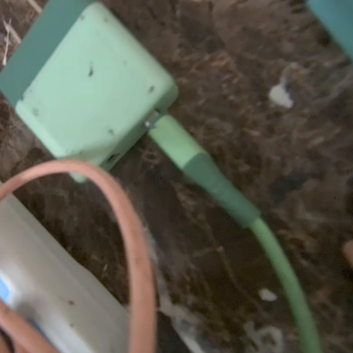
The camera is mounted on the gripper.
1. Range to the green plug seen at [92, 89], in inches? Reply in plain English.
From the lens, the green plug seen at [92, 89] is about 3.2 in away.
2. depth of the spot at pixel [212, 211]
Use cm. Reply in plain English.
The spot at pixel [212, 211] has a depth from the camera of 10.7 cm.
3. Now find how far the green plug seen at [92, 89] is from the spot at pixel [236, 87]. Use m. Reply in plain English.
The real-world distance between the spot at pixel [236, 87] and the green plug seen at [92, 89] is approximately 0.046 m.
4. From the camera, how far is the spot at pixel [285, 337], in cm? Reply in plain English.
The spot at pixel [285, 337] appears at a camera distance of 10.8 cm.
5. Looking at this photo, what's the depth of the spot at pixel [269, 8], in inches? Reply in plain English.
Looking through the camera, the spot at pixel [269, 8] is about 3.9 in away.
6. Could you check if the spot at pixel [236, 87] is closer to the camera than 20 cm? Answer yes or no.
yes
